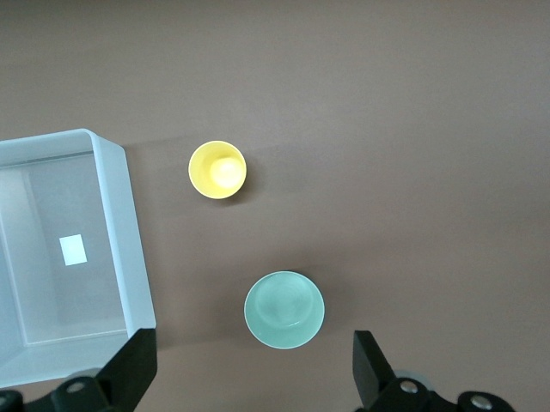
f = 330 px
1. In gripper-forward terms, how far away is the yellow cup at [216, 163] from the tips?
36.7 cm
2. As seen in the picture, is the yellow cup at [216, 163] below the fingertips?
no
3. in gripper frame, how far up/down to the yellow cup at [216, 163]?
up by 10.3 cm
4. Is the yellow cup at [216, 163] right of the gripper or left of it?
left
